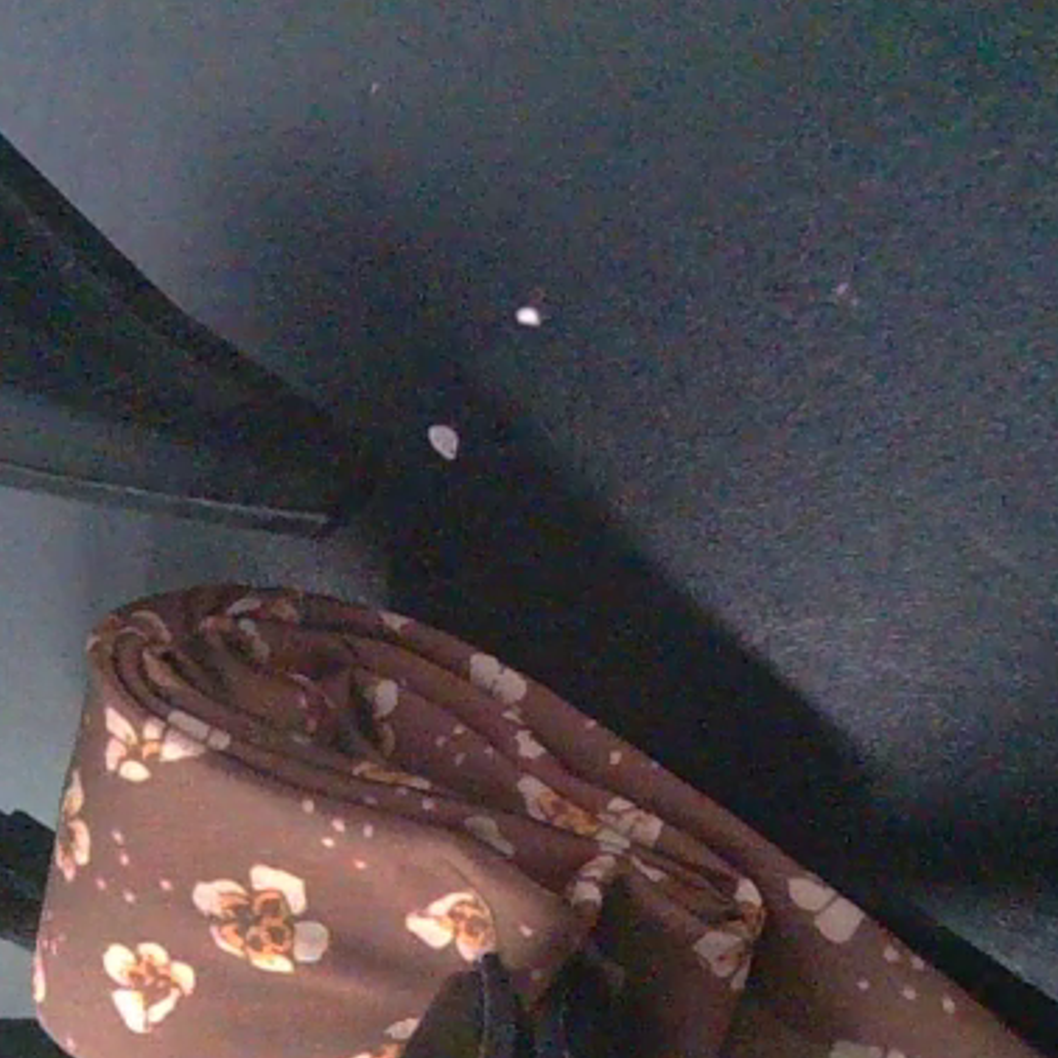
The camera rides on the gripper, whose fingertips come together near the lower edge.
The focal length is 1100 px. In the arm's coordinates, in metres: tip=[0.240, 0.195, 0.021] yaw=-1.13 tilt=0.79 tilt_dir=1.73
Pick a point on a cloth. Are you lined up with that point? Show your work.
Cloth: pixel (328, 807)
Where the gripper would land if lowered straight down: (654, 947)
Error right in the picture ≈ -0.012 m
Error up in the picture ≈ 0.021 m
Picture right, in the arm's axes = (cos(yaw), sin(yaw)) = (cos(-1.13), sin(-1.13)) = (0.427, -0.904)
Picture up, in the arm's axes = (-sin(yaw), cos(yaw)) = (0.904, 0.427)
Move = error right * picture right + error up * picture up = -0.012 * (0.427, -0.904) + 0.021 * (0.904, 0.427) = (0.014, 0.020) m
New position = tip + move = (0.240, 0.195) + (0.014, 0.020) = (0.254, 0.215) m
Length of the move = sqrt(0.014^2 + 0.020^2) = 0.024 m
Lined up (within 0.02 m)? 0.024 >= 0.02, so no
